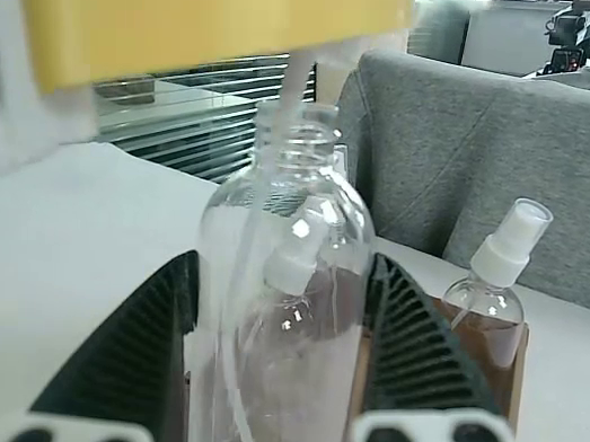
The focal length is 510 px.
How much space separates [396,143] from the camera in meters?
0.522

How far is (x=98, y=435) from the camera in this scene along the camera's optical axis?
74mm

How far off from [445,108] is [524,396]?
0.831 ft

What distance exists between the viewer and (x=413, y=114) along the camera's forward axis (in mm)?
499

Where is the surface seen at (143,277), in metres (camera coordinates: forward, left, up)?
(0.456, 0.136, -0.051)

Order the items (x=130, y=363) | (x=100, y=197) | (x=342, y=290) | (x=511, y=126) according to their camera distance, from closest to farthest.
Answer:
(x=130, y=363) < (x=342, y=290) < (x=511, y=126) < (x=100, y=197)

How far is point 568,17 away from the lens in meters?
0.932

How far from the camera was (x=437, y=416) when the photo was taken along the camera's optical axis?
0.081 m

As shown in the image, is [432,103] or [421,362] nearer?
[421,362]

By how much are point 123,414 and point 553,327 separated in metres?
0.414

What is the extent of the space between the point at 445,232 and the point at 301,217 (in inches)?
16.31

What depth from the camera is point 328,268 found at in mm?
122

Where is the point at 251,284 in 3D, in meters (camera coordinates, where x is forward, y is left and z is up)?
(0.120, 0.010, -0.015)

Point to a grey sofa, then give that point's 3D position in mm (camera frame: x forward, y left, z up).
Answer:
[508, 152], at (429, -178, 57)

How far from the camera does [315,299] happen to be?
123 mm

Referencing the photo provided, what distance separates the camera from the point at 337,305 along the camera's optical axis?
0.410 feet

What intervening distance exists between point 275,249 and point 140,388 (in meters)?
0.043

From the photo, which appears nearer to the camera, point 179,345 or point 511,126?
point 179,345
